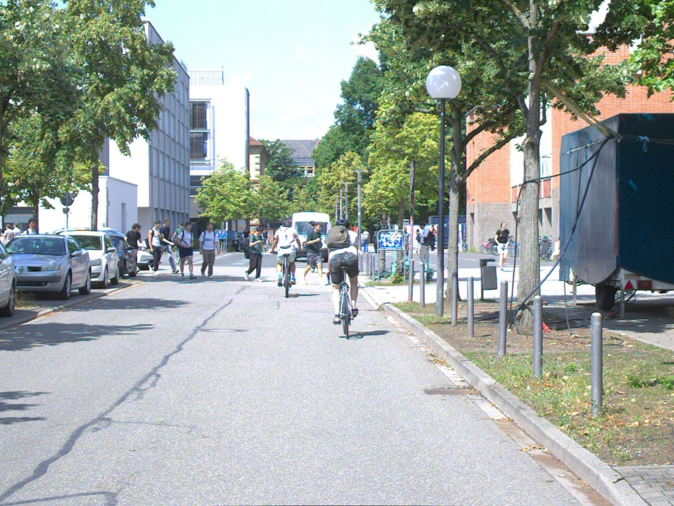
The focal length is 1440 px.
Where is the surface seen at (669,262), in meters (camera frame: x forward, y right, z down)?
(21.14, 4.87, 0.14)

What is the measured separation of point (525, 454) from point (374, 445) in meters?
1.11

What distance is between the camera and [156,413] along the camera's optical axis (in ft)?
39.5

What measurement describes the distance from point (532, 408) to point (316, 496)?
376 cm

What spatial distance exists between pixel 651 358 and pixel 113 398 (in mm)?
5593

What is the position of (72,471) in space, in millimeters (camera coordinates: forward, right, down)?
(9057, -1659, 1359)

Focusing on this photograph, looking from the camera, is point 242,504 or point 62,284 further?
point 62,284

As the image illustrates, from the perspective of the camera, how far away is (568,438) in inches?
395

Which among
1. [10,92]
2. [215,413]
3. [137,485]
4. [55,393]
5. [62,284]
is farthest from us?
[62,284]

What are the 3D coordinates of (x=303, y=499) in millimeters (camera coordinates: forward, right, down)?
(8168, -191, 1383)

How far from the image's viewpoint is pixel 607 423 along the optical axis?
408 inches

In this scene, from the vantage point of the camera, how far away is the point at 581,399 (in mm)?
11420

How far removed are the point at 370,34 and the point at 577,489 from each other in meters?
19.8

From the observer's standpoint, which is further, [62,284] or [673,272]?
[62,284]

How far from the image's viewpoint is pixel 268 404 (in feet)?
41.7

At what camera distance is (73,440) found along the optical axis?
1041cm

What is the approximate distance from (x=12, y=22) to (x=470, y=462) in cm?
1920

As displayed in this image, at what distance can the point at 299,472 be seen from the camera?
9084 millimetres

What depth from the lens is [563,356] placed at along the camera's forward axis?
15.8 meters

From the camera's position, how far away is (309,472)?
903 centimetres

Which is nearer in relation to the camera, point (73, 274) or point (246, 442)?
point (246, 442)

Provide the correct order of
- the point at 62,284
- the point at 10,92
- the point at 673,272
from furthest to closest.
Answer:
the point at 62,284 > the point at 10,92 > the point at 673,272

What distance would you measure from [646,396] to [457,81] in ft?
35.7
